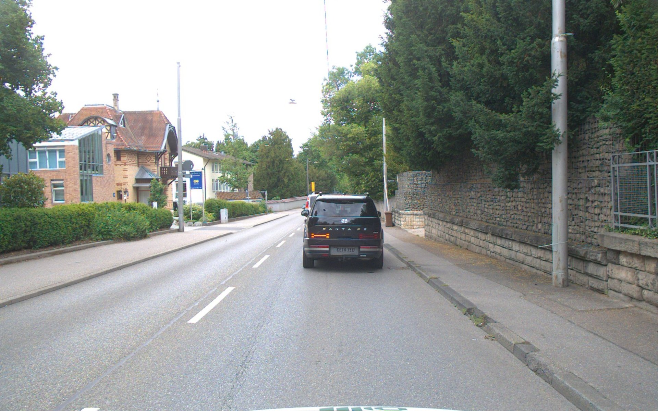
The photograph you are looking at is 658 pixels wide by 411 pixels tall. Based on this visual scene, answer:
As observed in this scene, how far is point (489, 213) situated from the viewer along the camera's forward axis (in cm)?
1427

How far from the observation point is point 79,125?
2038 inches

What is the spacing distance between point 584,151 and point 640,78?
2.39 m

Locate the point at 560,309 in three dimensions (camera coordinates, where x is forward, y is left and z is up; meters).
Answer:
(7.26, -2.96, -1.34)

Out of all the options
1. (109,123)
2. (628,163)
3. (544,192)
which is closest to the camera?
(628,163)

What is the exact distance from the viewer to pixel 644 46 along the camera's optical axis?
286 inches

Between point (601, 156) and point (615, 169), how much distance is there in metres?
1.10

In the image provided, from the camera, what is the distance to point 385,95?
1842 cm

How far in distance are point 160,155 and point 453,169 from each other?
43379mm

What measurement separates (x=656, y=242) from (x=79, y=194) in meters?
42.4

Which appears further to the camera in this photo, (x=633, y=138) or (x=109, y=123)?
(x=109, y=123)

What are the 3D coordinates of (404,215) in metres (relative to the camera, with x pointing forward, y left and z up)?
(29.75, -3.80, -0.66)

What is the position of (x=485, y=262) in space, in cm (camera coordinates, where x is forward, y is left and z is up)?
(1275, -347, -132)

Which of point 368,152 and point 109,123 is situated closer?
point 368,152

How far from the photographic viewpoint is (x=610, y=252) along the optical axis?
7944mm

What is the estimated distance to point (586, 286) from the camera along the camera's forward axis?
28.4 feet

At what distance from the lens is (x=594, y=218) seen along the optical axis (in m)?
8.74

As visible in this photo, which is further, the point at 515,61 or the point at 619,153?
the point at 515,61

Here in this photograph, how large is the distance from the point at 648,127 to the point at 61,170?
140 ft

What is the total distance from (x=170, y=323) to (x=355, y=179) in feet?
123

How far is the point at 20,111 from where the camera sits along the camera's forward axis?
14.8m

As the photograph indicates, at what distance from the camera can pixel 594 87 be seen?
9444mm

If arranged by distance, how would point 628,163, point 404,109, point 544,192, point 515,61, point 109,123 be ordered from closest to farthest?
point 628,163 < point 515,61 < point 544,192 < point 404,109 < point 109,123
